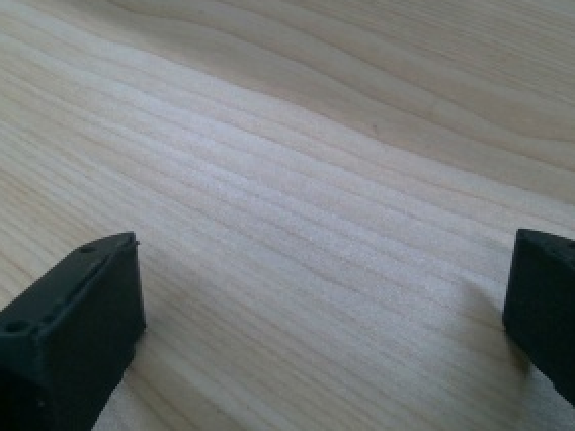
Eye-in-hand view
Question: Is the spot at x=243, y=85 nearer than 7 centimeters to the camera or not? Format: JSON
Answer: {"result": false}

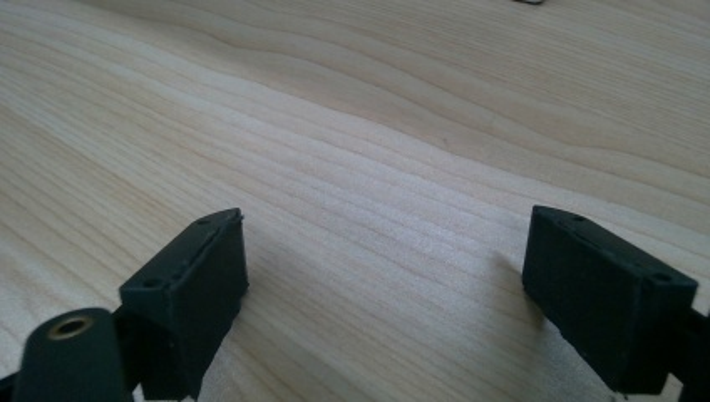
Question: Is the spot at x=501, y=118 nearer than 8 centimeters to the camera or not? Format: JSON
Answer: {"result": false}

